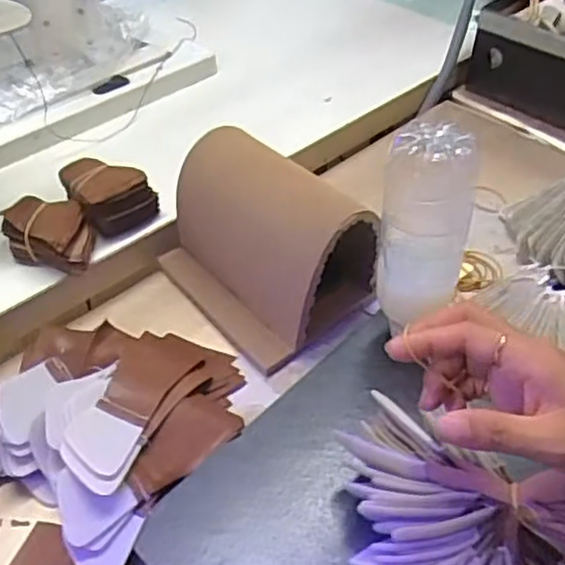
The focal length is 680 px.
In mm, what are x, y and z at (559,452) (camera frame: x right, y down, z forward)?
(134, 83, 339)

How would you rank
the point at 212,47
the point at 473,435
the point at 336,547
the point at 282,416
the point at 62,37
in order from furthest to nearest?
the point at 212,47
the point at 62,37
the point at 282,416
the point at 336,547
the point at 473,435

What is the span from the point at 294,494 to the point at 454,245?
8.35 inches

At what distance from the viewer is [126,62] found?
35.32 inches

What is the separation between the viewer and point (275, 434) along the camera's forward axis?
52.8 cm

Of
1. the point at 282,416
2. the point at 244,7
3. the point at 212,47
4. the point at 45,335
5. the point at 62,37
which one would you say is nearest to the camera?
the point at 282,416

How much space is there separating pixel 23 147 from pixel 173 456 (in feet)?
1.407

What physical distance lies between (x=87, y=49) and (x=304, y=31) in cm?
31.1

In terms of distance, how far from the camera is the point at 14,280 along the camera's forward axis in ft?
2.151

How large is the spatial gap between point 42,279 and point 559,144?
617mm

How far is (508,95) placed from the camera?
0.855m

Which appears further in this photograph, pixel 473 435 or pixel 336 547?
pixel 336 547

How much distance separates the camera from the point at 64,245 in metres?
0.622

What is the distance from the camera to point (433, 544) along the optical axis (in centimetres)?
42.0

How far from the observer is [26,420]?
20.19 inches

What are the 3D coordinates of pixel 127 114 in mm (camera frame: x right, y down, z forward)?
(-196, -212, 842)

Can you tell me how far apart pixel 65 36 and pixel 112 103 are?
114 mm

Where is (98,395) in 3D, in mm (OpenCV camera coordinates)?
(-143, 88, 530)

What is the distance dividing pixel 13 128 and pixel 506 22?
2.008 feet

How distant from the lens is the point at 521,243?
674 millimetres

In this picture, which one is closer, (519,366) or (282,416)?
(519,366)

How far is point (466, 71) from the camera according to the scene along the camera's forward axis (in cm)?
90.2

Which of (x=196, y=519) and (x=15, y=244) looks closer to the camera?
(x=196, y=519)
